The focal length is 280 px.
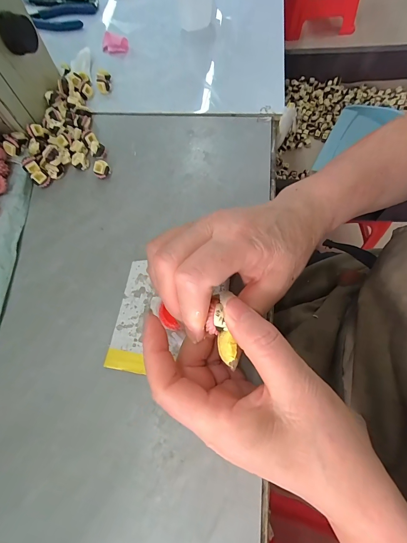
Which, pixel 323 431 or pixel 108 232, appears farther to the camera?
pixel 108 232

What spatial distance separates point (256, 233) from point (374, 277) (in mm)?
162

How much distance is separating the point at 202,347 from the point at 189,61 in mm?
368

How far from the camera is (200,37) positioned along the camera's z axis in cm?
37.9

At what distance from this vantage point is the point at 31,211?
11.30 inches

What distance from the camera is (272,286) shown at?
0.583 feet

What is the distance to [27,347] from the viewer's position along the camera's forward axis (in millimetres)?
233

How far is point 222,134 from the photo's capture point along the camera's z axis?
0.307m

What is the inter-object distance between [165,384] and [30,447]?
5.37 inches

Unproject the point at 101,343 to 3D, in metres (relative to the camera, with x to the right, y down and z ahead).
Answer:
(-0.084, 0.059, 0.230)

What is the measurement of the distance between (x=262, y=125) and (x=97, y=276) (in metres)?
0.239

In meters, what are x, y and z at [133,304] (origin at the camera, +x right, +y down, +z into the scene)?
(-0.060, 0.028, 0.241)

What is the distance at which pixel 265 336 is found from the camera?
0.148 m

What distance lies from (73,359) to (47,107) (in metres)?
0.286

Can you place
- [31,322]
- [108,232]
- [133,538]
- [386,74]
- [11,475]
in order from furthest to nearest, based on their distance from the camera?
[386,74]
[108,232]
[31,322]
[11,475]
[133,538]

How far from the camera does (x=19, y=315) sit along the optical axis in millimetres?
242

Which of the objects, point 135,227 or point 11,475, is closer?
point 11,475

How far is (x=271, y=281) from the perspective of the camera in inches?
7.01

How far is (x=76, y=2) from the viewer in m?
0.407

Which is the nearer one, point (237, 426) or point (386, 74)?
point (237, 426)

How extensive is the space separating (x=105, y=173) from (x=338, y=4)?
1845 millimetres

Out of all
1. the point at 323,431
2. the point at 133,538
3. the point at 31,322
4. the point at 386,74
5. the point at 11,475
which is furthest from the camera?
the point at 386,74

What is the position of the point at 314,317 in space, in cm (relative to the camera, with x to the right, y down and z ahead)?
(12.8, 5.3, 32.5)
